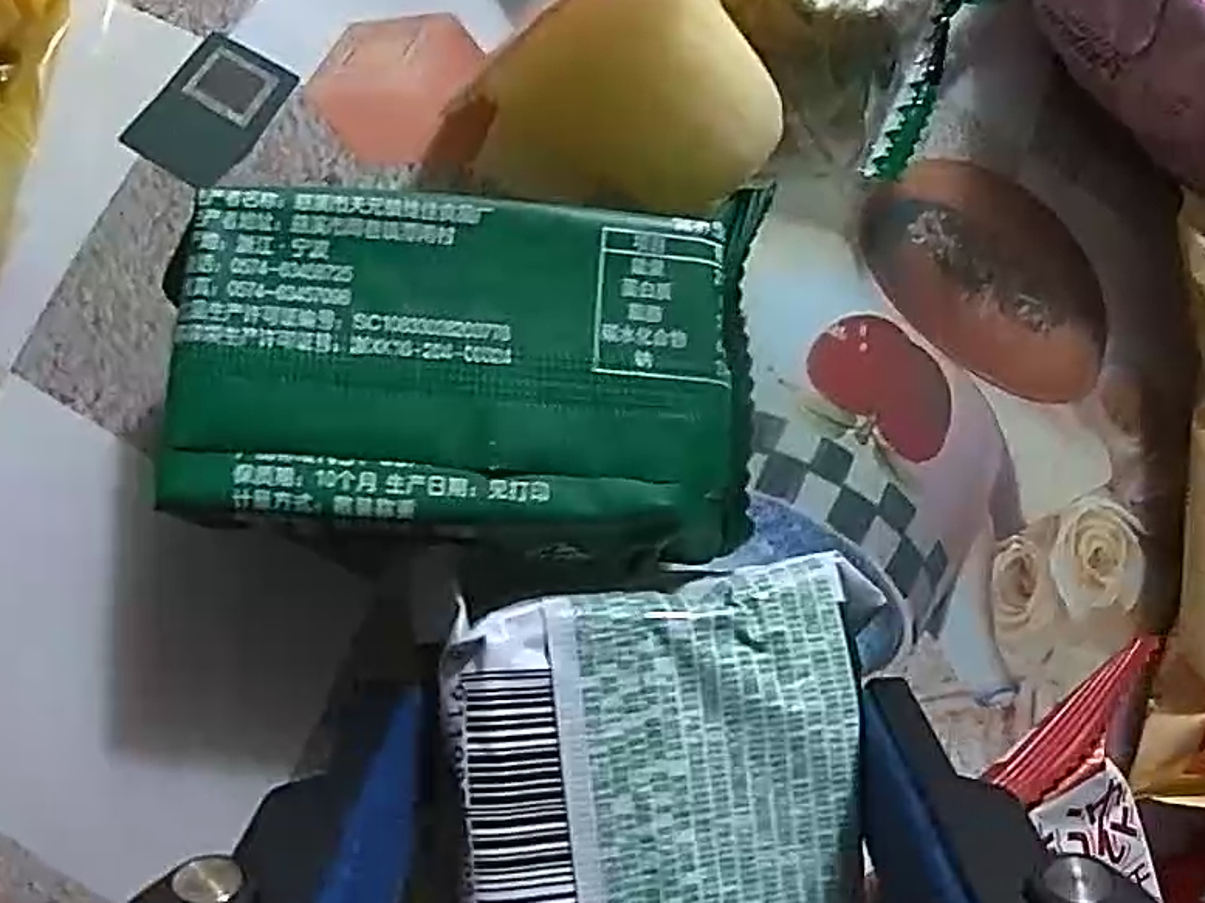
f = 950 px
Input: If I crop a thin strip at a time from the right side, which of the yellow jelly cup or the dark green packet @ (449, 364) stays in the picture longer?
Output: the dark green packet
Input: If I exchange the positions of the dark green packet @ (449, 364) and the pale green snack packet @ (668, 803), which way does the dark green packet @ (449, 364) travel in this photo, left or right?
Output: right
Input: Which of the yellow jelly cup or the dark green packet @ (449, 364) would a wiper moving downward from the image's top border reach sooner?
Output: the yellow jelly cup
